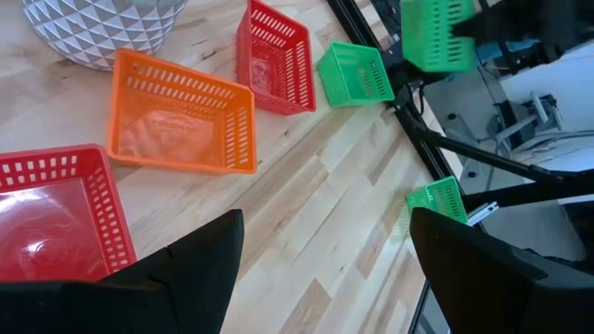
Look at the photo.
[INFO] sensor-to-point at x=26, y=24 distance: 29.4 cm
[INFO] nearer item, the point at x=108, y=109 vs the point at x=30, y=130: The point at x=30, y=130
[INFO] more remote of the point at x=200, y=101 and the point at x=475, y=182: The point at x=475, y=182
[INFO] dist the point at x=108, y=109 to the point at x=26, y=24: 10.4 cm
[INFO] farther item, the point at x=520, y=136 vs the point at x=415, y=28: The point at x=520, y=136
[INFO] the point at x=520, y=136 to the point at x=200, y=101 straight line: 315.1 cm
